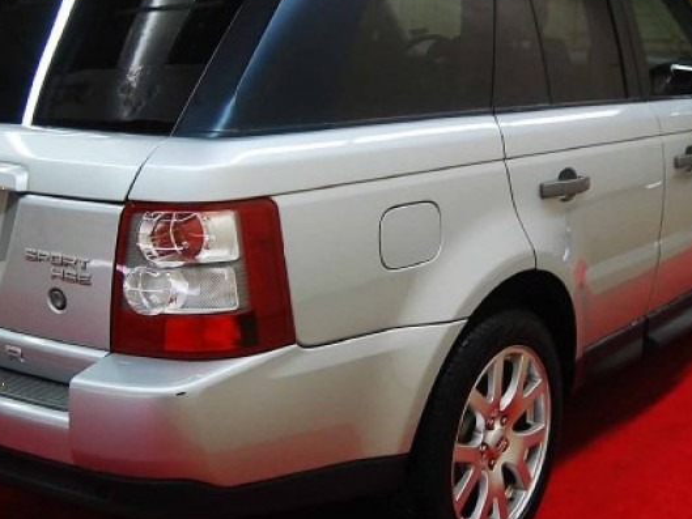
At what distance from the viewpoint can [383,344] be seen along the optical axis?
188 cm

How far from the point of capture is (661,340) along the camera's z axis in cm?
298

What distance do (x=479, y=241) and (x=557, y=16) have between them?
832 millimetres

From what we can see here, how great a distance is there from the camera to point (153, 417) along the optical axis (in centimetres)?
161

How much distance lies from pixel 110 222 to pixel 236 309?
26 centimetres

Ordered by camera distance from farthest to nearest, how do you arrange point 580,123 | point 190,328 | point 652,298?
point 652,298 > point 580,123 > point 190,328

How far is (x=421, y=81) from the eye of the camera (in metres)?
2.07

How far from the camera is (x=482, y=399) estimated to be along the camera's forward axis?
2.20 meters

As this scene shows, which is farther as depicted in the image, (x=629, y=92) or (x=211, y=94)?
(x=629, y=92)

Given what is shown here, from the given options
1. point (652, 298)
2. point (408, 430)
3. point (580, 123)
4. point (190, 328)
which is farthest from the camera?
point (652, 298)

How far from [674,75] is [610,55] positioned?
0.41m

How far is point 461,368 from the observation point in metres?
2.06

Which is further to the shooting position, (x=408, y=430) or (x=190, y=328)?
(x=408, y=430)

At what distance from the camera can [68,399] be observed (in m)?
1.70

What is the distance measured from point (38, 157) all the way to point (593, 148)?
140cm

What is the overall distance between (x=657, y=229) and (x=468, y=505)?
3.48 ft

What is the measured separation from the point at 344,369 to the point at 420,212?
1.18ft

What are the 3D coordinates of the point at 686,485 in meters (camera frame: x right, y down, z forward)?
(0.97, 0.65, 2.74)

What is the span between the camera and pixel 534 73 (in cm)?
239

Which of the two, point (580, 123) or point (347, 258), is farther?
point (580, 123)

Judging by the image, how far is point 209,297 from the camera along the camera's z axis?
5.43 feet

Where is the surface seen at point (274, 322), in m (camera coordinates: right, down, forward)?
(-0.12, 0.11, 1.70)

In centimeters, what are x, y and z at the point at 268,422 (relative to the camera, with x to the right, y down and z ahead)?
(-14, 29, 173)
